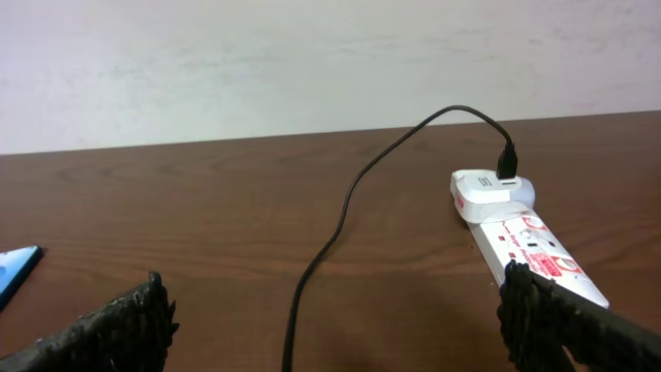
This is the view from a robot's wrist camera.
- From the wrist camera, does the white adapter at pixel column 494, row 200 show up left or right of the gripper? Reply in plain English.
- To line up with the white adapter at pixel column 494, row 200, the gripper must shift right.
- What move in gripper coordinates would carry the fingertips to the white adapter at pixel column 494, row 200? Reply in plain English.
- In the tool frame, the offset from the fingertips to the white adapter at pixel column 494, row 200 is 15.6 cm right, 7.3 cm down and 20.9 cm forward.
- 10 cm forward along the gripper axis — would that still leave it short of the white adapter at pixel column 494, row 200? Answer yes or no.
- yes
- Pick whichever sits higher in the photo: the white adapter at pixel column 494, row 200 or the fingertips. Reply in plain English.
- The white adapter at pixel column 494, row 200 is higher in the photo.
